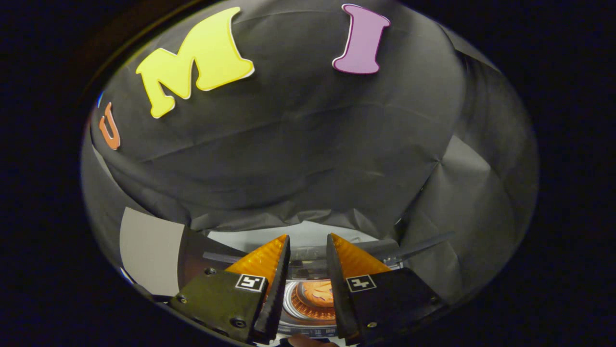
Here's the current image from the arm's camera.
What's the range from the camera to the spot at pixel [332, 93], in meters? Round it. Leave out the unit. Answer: 0.38
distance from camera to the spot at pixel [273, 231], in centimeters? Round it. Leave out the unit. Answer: 106
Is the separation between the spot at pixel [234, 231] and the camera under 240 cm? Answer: Yes.
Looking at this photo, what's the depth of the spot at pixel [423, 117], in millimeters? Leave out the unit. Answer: 368
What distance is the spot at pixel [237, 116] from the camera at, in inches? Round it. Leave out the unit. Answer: 14
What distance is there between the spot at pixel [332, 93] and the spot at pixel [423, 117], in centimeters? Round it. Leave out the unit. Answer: 31
